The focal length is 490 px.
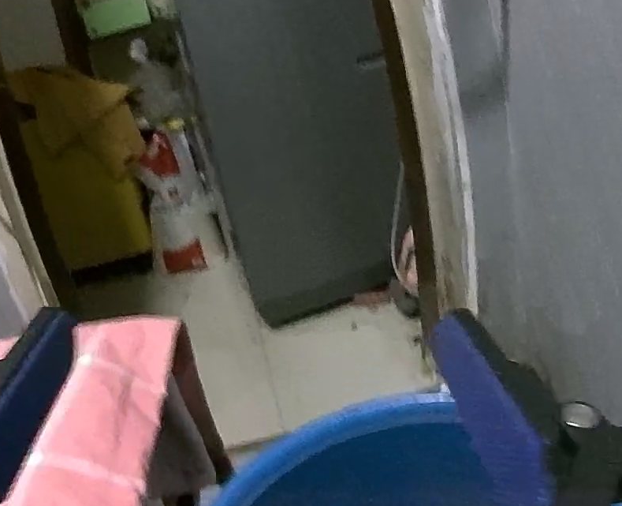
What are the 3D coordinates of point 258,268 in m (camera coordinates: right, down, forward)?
(-0.123, 0.038, 1.139)

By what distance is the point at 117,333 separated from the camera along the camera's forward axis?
36.1 cm

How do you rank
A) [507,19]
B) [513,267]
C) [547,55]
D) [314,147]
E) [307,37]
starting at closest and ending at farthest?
[547,55], [507,19], [513,267], [307,37], [314,147]

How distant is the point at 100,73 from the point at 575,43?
1625 mm

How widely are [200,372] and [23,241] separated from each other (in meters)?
0.589

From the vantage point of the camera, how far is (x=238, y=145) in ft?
3.334

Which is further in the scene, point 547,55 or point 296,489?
point 547,55

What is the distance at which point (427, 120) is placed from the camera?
741 mm

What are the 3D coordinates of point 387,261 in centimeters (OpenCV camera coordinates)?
(19.4, 2.5, 122.4)

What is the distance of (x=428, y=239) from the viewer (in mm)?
871

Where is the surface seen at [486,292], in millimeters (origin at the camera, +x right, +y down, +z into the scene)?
(327, 81, 865)

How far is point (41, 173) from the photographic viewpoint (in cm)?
145.1

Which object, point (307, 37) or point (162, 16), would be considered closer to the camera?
point (307, 37)

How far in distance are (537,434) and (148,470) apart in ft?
0.788

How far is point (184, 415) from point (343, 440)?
0.546 ft

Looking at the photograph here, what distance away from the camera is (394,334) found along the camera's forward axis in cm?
112.5

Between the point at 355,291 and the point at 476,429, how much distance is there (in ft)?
3.756

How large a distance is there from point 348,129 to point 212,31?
0.374 metres

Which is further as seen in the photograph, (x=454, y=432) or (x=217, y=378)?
(x=217, y=378)

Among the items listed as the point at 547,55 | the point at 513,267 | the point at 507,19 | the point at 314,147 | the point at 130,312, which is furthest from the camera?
the point at 130,312

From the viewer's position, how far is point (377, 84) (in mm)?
1062

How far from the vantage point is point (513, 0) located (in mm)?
591

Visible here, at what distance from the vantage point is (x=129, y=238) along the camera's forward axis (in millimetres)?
1612
